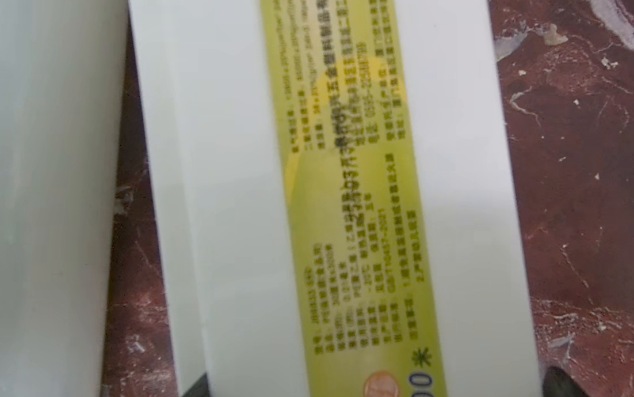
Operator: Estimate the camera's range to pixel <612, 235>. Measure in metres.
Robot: about 0.159 m
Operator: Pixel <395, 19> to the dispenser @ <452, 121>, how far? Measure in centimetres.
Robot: about 2.3 cm
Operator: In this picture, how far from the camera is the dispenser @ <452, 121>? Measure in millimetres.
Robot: about 74 mm
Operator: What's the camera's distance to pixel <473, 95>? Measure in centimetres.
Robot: about 7.3 cm
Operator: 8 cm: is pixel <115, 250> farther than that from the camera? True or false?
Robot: true
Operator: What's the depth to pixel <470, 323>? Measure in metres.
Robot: about 0.077 m
